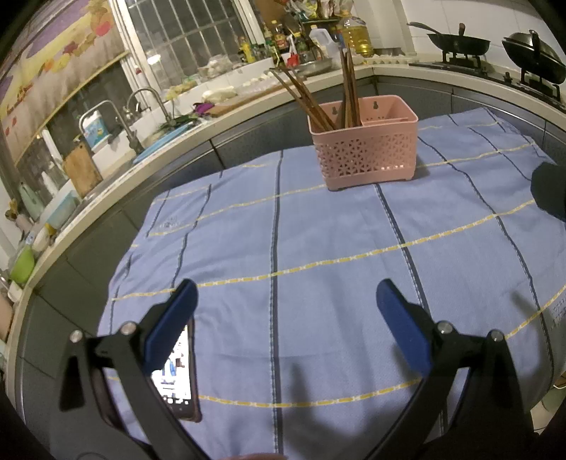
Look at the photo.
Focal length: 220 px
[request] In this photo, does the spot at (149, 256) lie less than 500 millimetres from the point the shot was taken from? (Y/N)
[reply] Y
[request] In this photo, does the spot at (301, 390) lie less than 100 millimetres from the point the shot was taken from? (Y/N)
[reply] N
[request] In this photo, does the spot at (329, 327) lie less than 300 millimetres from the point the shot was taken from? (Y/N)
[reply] Y
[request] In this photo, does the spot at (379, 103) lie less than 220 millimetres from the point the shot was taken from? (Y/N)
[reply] N
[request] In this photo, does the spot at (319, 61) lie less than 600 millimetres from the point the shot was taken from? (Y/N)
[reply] N
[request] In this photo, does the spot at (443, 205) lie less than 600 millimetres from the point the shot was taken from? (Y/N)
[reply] Y
